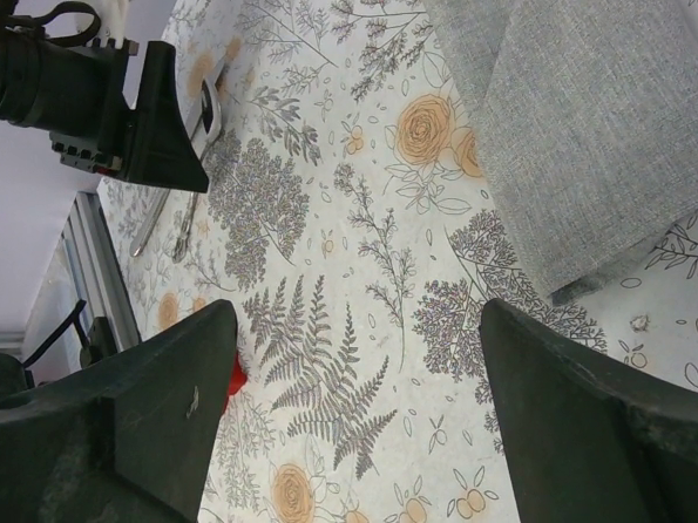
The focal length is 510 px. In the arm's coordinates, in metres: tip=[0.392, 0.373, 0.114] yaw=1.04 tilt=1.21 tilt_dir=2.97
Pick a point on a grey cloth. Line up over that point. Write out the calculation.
Grey cloth: at (619, 147)
Going straight down, the gripper lands at: (525, 321)
Offset right in the picture ≈ 0.054 m
Offset up in the picture ≈ 0.060 m
Picture right, in the arm's axes = (cos(yaw), sin(yaw)) = (cos(1.04), sin(1.04)) = (0.506, 0.862)
Picture up, in the arm's axes = (-sin(yaw), cos(yaw)) = (-0.862, 0.506)
Move = offset right × picture right + offset up × picture up = 0.054 × (0.506, 0.862) + 0.060 × (-0.862, 0.506) = (-0.024, 0.077) m
New position = tip + move = (0.392, 0.373) + (-0.024, 0.077) = (0.368, 0.450) m
Length of the move = √((-0.024)² + 0.077²) = 0.081 m
Lined up before the move (within 0.02 m)? 0.081 ≥ 0.02, so no
